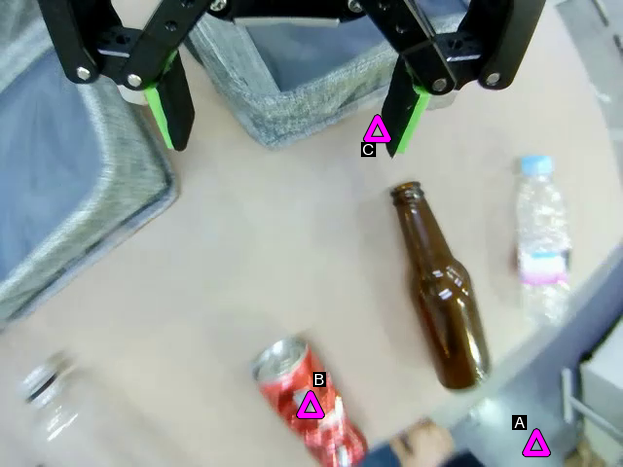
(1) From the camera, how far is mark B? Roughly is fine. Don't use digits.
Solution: twenty-eight centimetres
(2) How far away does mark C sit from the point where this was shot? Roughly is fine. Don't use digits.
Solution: thirty centimetres
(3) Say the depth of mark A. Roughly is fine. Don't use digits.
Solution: one hundred thirty-four centimetres
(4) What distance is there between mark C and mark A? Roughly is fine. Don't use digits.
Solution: two hundred nine centimetres
